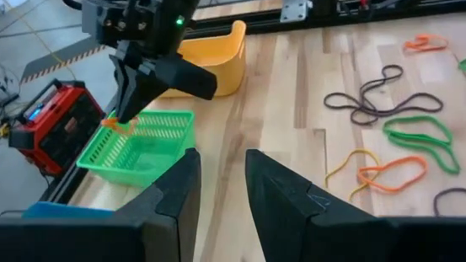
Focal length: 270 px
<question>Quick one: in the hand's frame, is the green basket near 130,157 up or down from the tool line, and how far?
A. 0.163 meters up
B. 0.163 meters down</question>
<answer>B</answer>
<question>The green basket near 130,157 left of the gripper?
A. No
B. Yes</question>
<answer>B</answer>
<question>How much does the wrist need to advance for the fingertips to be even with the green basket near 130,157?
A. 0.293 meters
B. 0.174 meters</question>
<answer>A</answer>
